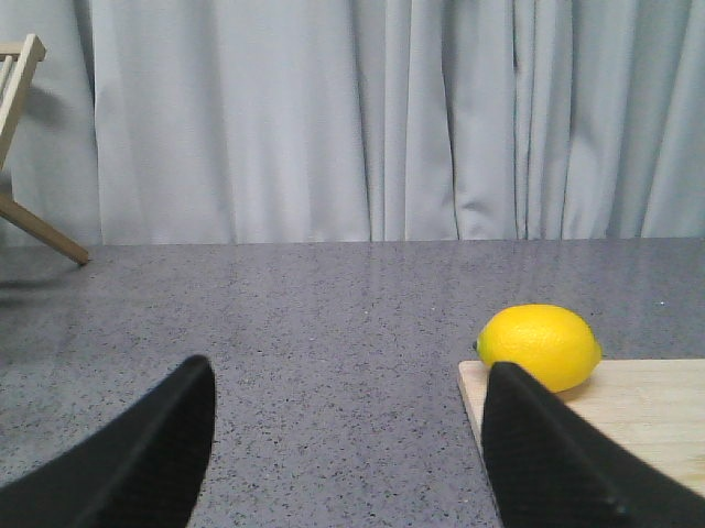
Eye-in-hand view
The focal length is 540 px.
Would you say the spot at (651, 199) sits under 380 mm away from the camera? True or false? false
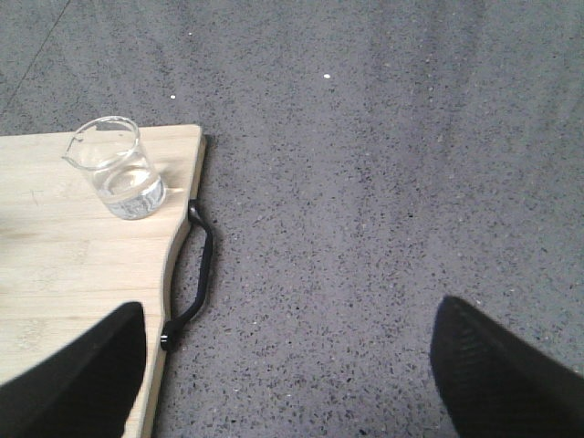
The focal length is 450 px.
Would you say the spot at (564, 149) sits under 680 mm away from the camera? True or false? true
